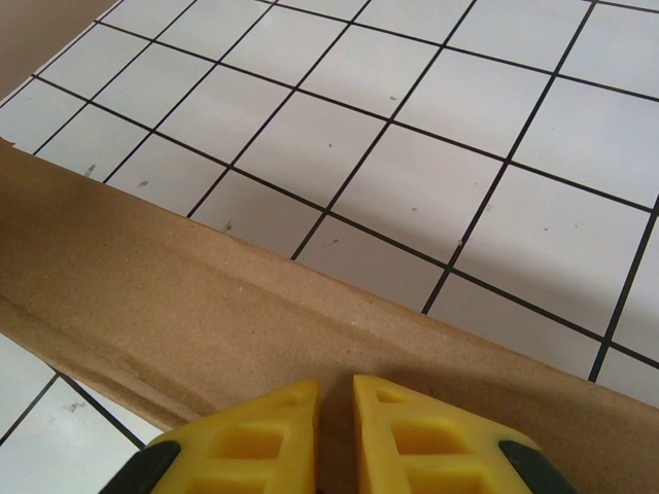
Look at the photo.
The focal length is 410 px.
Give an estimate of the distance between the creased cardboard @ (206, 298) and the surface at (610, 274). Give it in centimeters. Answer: approximately 25.5 cm
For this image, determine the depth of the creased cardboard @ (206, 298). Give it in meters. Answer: approximately 0.112 m
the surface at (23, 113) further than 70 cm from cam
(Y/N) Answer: N
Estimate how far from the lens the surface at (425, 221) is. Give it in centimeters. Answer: approximately 29.3 cm
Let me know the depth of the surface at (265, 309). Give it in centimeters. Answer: approximately 10.8 cm
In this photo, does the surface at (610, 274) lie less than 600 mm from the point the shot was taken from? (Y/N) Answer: Y
